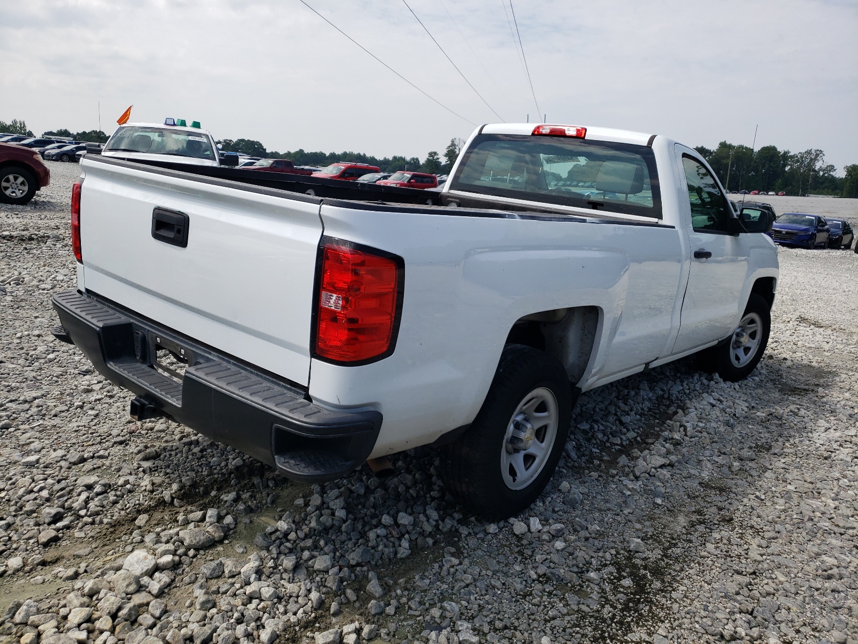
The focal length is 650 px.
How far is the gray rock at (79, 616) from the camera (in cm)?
235.0
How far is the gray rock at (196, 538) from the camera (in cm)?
280.7
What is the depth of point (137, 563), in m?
2.63
